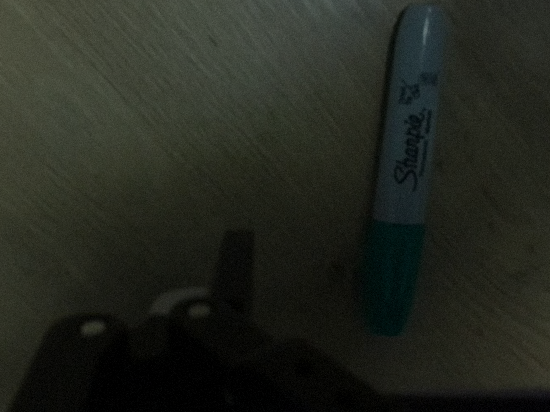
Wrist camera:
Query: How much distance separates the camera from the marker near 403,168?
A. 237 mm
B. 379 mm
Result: A. 237 mm
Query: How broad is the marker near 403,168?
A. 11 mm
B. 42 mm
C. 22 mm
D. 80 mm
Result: C. 22 mm
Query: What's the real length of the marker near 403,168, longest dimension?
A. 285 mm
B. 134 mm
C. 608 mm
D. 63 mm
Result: B. 134 mm
